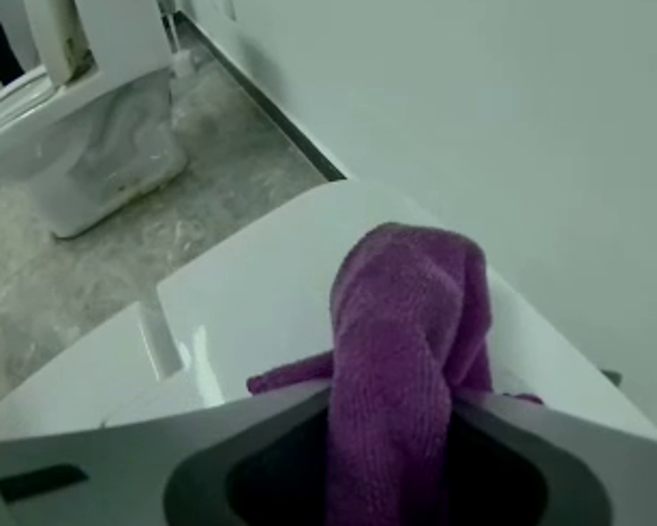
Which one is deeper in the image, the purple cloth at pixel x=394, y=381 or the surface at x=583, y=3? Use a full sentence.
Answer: From the camera's viewpoint, the farther of the surface at x=583, y=3 and the purple cloth at pixel x=394, y=381 is the surface at x=583, y=3.
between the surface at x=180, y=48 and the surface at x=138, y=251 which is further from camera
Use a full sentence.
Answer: Of the surface at x=180, y=48 and the surface at x=138, y=251, the more distant from the viewpoint is the surface at x=180, y=48.
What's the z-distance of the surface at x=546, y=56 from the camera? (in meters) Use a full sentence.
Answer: The depth of the surface at x=546, y=56 is 0.218 m.
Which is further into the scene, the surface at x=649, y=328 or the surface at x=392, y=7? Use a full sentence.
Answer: Looking at the surface at x=649, y=328 and the surface at x=392, y=7, the one further back is the surface at x=392, y=7.
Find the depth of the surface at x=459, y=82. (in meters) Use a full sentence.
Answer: Seen from the camera, the surface at x=459, y=82 lies at a depth of 0.332 m.
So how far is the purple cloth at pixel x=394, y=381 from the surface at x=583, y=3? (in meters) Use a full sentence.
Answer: The surface at x=583, y=3 lies at a distance from the purple cloth at pixel x=394, y=381 of about 0.314 m.
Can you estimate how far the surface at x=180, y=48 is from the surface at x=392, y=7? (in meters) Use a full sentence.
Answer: The 3D distance between the surface at x=392, y=7 and the surface at x=180, y=48 comes to 1.811 m.
